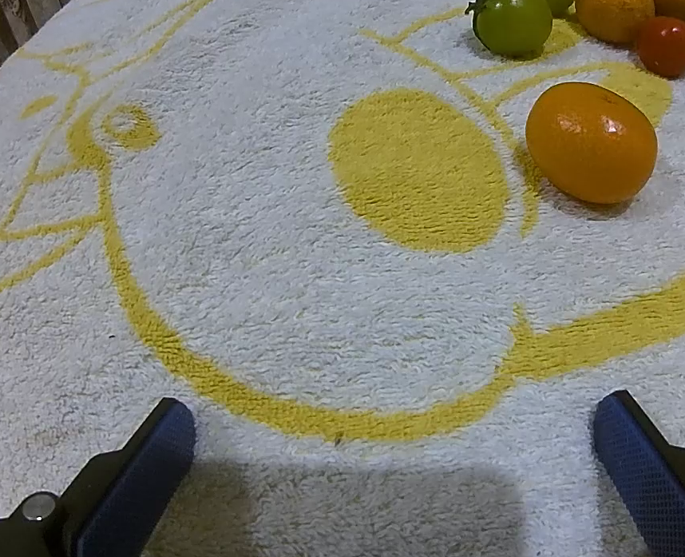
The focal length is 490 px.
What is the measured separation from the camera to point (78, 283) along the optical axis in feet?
0.473

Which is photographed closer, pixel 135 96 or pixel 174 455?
pixel 174 455

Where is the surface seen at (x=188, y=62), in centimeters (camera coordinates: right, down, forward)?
(-7.4, -9.9, 20.6)

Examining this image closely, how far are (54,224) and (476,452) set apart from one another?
162 millimetres

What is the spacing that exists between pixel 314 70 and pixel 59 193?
0.115 m

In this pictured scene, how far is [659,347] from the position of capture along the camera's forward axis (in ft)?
0.359

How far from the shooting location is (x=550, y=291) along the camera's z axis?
0.409ft

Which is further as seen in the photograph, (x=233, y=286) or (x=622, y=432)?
(x=233, y=286)

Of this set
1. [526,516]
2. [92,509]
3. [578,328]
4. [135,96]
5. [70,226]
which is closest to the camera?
[92,509]

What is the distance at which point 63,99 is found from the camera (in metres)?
0.212

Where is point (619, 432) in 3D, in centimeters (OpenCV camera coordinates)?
(5.9, 3.4, 9.0)

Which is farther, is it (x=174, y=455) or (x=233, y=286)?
(x=233, y=286)

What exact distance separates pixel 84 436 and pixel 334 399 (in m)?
0.069

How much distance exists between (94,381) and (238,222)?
0.065m

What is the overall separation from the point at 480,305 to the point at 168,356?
84 mm

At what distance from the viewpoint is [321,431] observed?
0.365 ft

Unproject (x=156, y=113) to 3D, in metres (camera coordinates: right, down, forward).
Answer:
(-0.079, -0.068, 0.188)

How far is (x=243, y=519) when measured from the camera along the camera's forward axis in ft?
0.330

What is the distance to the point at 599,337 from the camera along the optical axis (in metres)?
0.115

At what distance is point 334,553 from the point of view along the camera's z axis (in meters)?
0.095

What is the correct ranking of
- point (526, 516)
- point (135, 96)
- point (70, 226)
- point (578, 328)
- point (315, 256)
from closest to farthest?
point (526, 516) < point (578, 328) < point (315, 256) < point (70, 226) < point (135, 96)

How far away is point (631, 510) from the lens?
0.265 feet

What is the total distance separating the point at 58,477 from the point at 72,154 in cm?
13.4
